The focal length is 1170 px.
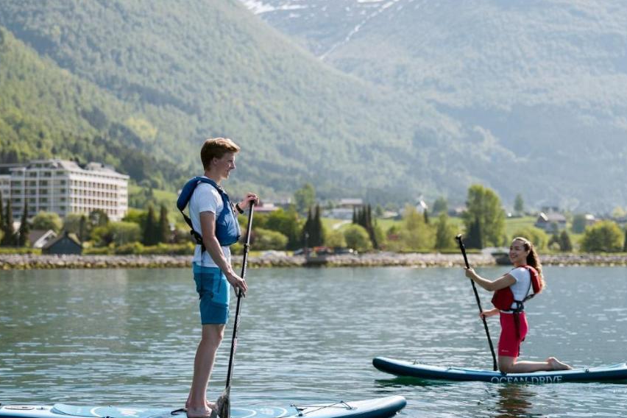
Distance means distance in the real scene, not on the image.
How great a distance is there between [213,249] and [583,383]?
1276 centimetres

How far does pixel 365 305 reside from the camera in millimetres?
71909

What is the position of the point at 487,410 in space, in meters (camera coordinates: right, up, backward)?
(3.47, -4.01, -23.35)

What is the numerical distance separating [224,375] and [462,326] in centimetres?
2301

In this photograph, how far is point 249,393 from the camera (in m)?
26.4

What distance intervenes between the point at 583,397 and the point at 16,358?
58.5 ft

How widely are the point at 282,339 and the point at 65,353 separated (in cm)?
929

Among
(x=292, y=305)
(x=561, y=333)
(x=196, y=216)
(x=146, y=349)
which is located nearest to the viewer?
(x=196, y=216)

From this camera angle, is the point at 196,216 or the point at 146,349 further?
the point at 146,349

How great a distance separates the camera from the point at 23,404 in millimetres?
23684

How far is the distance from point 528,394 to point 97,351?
671 inches

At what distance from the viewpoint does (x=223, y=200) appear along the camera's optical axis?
18.7m

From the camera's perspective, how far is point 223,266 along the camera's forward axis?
18079 mm

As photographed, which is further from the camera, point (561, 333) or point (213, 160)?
point (561, 333)

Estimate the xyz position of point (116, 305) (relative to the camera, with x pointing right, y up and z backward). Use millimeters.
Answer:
(-11655, -5732, -69264)

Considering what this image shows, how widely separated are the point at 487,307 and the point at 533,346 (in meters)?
28.0

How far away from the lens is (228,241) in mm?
18739

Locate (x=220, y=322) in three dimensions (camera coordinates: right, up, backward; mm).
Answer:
(-1505, -1838, -18914)

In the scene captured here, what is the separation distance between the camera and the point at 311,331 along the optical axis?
157ft

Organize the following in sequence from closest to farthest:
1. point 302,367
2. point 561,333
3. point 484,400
point 484,400 → point 302,367 → point 561,333

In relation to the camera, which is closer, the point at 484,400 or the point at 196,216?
the point at 196,216

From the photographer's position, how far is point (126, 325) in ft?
168

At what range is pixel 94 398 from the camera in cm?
2566
